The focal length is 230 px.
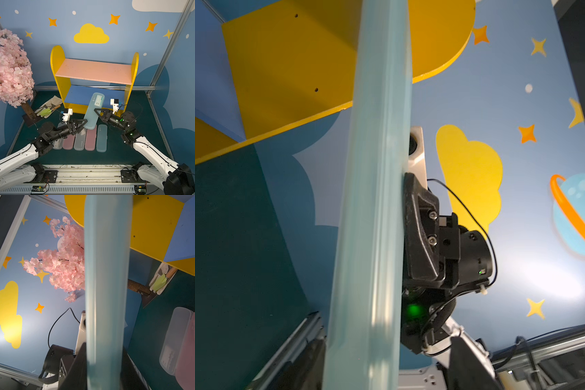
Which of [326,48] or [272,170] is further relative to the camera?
[272,170]

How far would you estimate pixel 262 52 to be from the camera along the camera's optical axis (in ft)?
1.26

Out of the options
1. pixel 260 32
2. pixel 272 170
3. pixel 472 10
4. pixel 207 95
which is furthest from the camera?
pixel 272 170

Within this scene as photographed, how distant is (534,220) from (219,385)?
0.82 meters

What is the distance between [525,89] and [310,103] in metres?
0.65

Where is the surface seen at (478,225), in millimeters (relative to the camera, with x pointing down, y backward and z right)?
(90, -700, 268)

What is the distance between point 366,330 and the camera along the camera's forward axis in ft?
0.27

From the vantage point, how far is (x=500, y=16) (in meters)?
0.71

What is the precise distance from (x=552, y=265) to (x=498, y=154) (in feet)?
1.17

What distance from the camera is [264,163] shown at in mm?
699

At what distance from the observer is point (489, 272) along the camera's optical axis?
25.9 centimetres

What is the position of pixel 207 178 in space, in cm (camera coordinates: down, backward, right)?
(-2.8, -44.9, -35.7)

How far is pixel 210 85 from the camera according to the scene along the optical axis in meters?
0.32

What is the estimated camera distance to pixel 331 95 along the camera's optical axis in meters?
0.36

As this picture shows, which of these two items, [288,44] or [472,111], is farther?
[472,111]

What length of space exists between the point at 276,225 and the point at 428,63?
54.9 cm

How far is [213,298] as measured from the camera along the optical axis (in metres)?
0.38

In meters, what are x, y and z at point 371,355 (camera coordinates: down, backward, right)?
(0.054, -0.080, -0.007)

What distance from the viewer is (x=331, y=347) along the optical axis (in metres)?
0.08

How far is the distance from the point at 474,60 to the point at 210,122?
0.69 m

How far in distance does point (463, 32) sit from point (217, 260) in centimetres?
54.6

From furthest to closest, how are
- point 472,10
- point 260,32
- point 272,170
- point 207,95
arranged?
point 272,170 → point 260,32 → point 472,10 → point 207,95

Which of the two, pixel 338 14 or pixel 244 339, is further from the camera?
pixel 244 339
